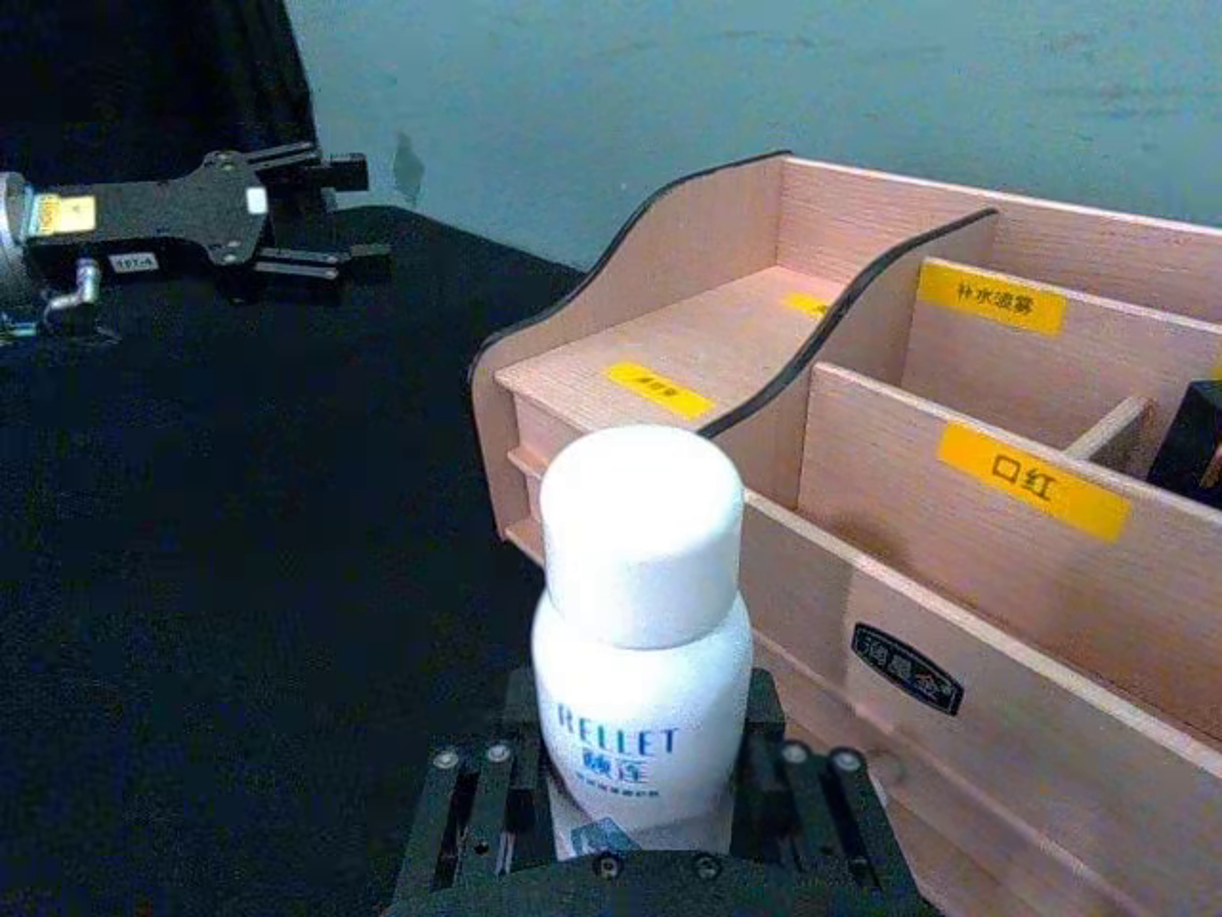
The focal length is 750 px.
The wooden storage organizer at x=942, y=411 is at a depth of 21.9 centimetres.
